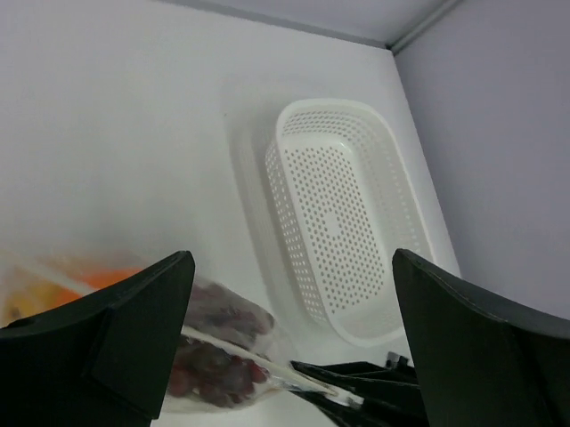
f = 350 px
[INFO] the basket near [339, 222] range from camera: 57.9 cm
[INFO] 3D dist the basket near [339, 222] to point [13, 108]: 45.7 cm
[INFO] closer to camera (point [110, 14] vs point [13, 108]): point [13, 108]
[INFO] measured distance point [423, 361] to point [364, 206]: 51.9 cm
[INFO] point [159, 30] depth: 50.4 cm
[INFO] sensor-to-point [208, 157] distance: 49.1 cm
